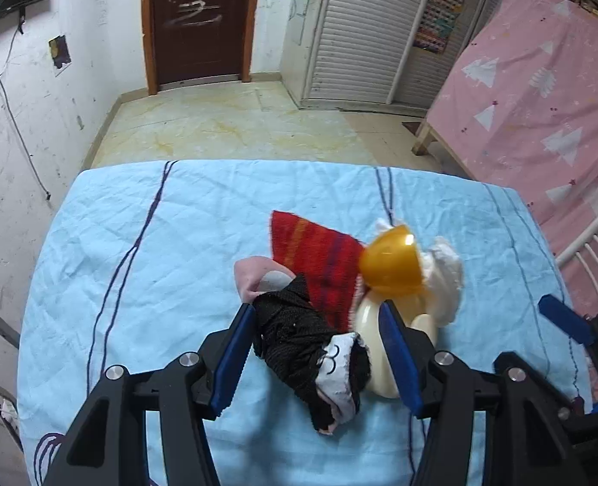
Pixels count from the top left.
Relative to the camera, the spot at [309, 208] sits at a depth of 21.4 centimeters.
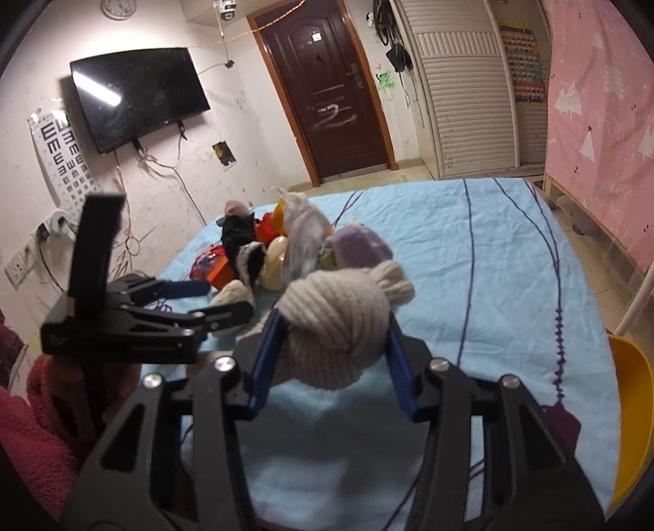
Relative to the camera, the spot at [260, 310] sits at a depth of 23.5 centimeters.
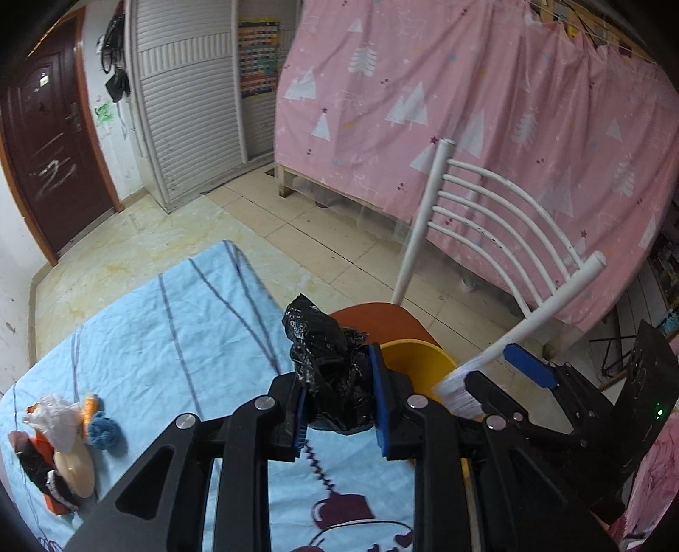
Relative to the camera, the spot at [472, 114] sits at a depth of 77.6 centimeters.
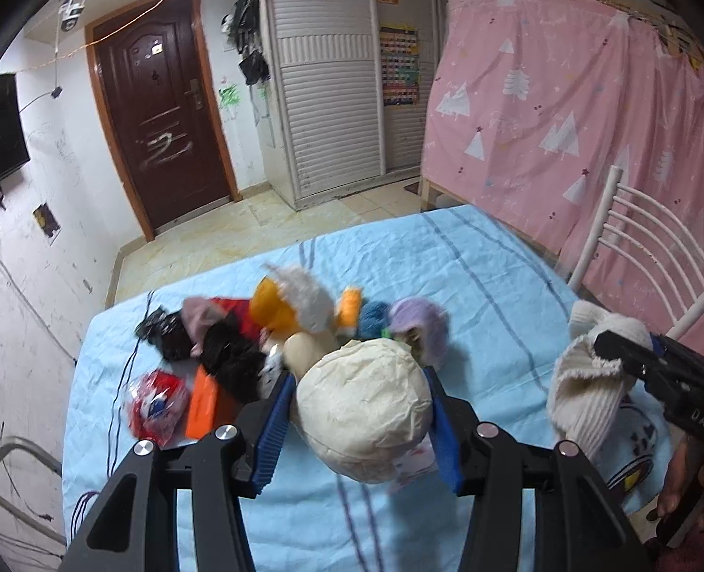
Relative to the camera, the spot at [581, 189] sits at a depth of 88.6 centimeters.
